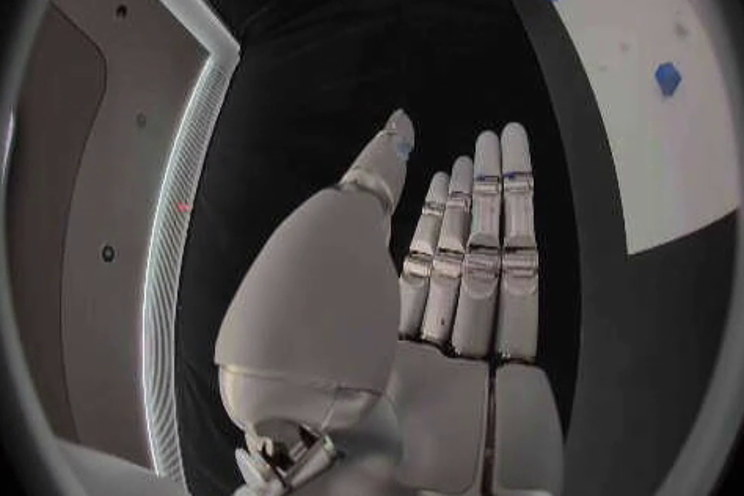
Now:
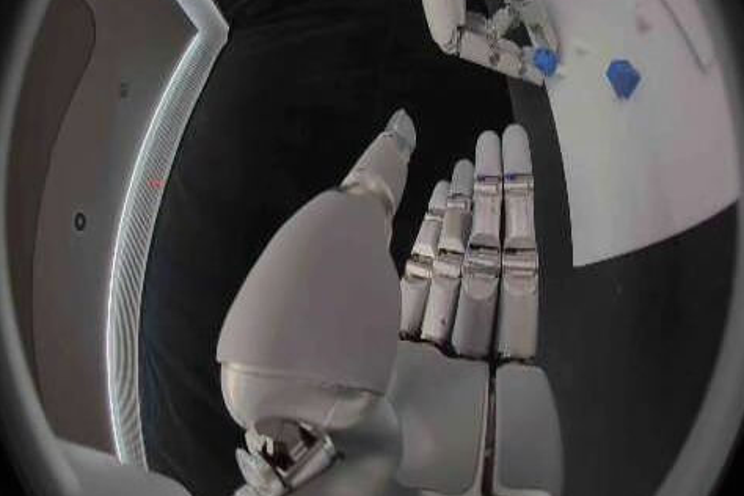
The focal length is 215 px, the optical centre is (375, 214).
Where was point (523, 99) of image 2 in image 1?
[562, 89]
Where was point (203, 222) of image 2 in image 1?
[230, 241]
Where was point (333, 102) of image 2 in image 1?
[354, 107]
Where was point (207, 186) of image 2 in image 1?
[233, 204]
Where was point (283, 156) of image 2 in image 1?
[307, 167]
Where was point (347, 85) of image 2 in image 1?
[366, 88]
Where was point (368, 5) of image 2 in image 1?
[377, 5]
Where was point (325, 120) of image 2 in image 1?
[348, 126]
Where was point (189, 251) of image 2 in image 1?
[218, 271]
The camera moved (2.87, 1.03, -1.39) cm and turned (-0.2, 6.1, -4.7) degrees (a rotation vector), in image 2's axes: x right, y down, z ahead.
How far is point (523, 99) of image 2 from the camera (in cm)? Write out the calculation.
Match in image 1: (562, 89)
Lens distortion: too large to triangulate
Depth by eye ≈ 27.2 cm
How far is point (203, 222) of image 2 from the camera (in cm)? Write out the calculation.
Match in image 1: (230, 241)
Lens distortion: too large to triangulate
Depth by eye ≈ 80.2 cm
